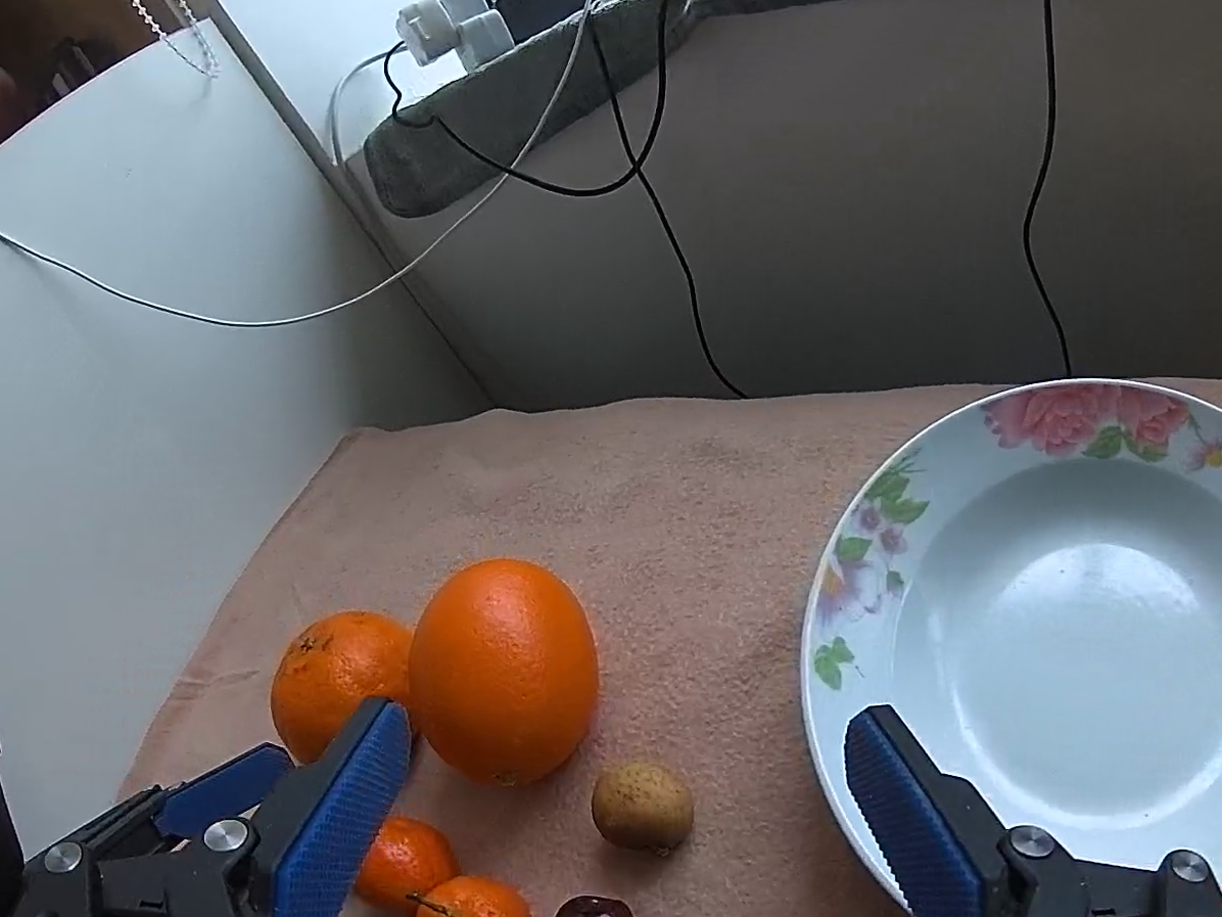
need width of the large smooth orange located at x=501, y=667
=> 6.1 centimetres
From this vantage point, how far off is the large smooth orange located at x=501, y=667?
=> 18.2 centimetres
